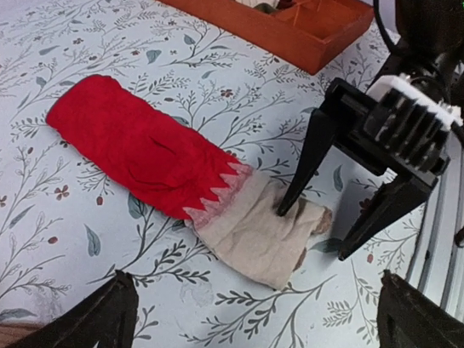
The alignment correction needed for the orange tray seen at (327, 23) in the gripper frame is 108 millimetres to the right and 83 millimetres up.
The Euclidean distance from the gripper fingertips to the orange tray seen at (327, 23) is 410 millimetres.
